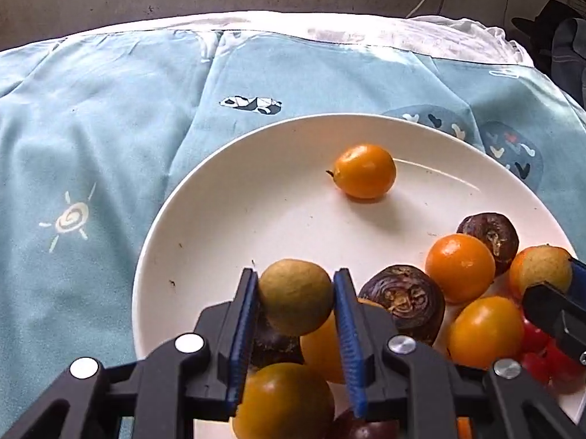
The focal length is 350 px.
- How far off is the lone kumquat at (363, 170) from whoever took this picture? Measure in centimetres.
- I'd estimate 21 cm.
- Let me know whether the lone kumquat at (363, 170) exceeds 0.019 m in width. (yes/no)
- yes
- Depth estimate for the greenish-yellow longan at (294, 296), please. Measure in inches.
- I'd say 4 in.
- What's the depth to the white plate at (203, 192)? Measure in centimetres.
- 19 cm from the camera.
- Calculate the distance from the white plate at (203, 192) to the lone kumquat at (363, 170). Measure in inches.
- About 4 in apart.
